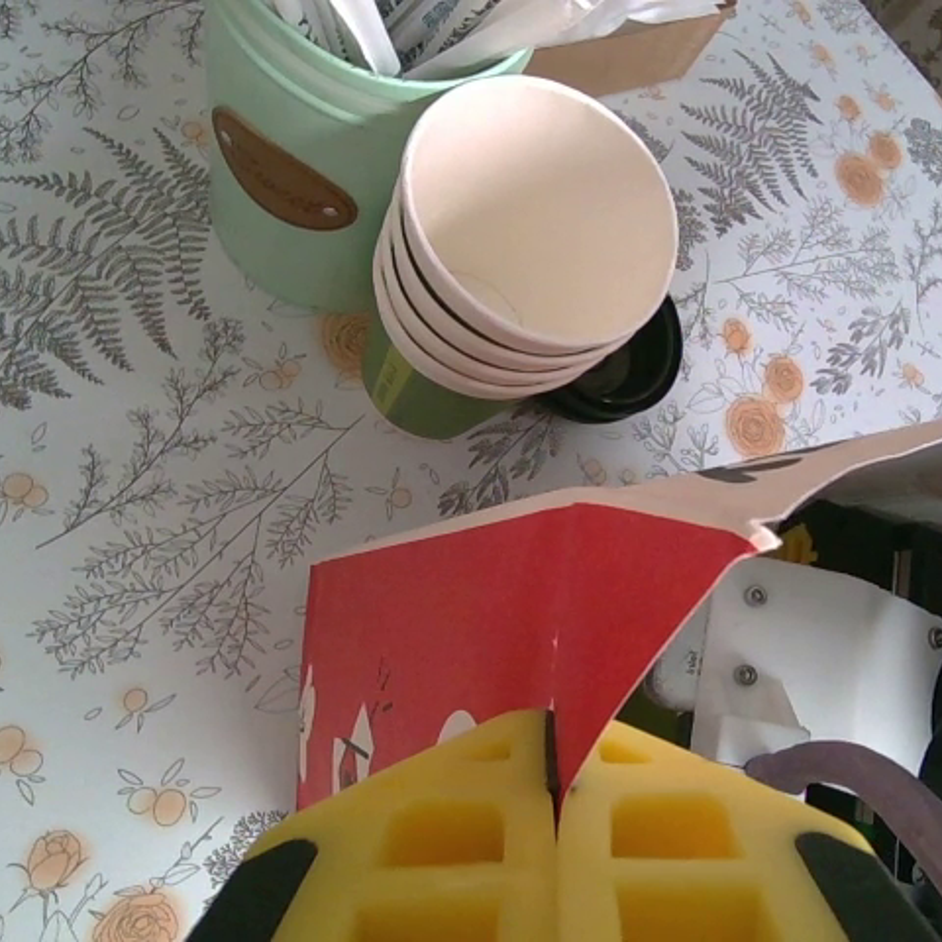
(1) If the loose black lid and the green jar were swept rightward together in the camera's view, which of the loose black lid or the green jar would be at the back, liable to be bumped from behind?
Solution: The green jar.
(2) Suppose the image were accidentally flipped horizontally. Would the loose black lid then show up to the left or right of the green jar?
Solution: Left.
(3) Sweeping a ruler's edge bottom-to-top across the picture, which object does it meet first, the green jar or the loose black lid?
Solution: The loose black lid.
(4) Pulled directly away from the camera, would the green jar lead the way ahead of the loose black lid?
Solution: No.
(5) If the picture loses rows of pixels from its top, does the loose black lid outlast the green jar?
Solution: Yes.
